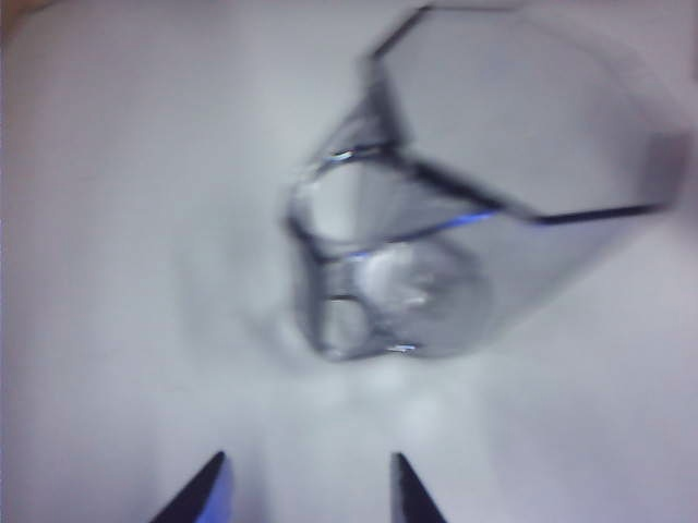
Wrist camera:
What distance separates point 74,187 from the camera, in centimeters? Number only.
21.0

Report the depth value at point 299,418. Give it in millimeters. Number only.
174

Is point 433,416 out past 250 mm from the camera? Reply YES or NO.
NO.

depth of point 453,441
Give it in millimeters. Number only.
177

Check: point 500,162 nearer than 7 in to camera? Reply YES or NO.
NO.

